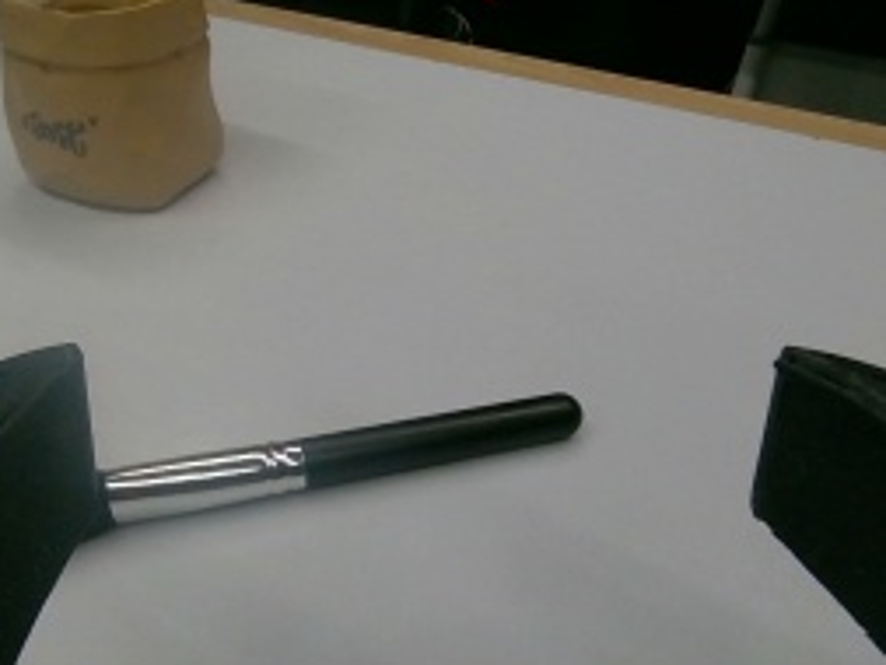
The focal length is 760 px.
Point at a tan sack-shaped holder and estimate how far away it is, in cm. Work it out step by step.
Pixel: (106, 85)
Edge pixels: (4, 99), (209, 71)
Span in pixels = sqrt((209 - 4)**2 + (99 - 71)**2) = 207 px
Physical span ~ 7.8 cm
Depth = focal length * physical span / span in pixels = 760 * 7.8 / 207 = 28.6 cm
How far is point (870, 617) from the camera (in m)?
0.079
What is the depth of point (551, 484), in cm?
19.1
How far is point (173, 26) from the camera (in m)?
0.268
